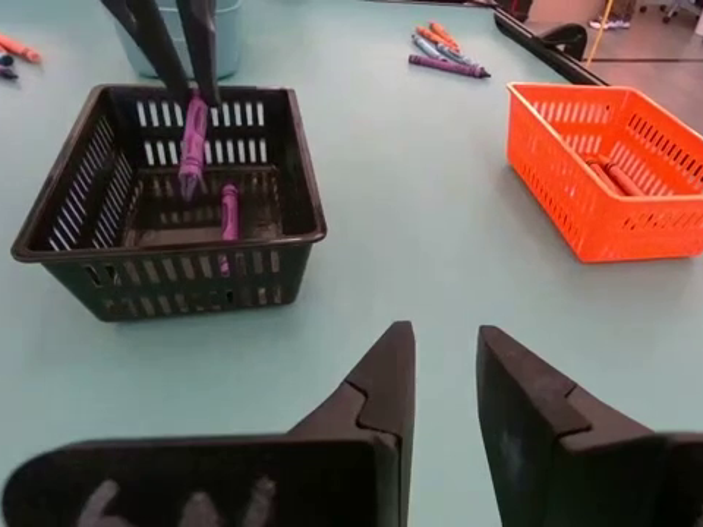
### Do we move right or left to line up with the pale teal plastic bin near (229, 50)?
For the pale teal plastic bin near (229, 50), it's left.

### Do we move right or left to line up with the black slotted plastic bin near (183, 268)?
For the black slotted plastic bin near (183, 268), it's left.

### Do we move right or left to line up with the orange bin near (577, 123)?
For the orange bin near (577, 123), it's right.

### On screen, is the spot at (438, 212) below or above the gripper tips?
In the picture, the spot at (438, 212) is above the gripper tips.

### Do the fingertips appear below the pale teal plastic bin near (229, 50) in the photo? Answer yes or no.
Yes.

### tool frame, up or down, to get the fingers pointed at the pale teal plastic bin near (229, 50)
For pointing at the pale teal plastic bin near (229, 50), the required vertical shift in the gripper's frame is up.

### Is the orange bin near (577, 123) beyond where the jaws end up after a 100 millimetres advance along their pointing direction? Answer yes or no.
yes

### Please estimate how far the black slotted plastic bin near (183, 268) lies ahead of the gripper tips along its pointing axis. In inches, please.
Roughly 3.3 inches.

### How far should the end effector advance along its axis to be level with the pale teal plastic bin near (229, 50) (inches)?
The pale teal plastic bin near (229, 50) is 13.9 inches ahead.

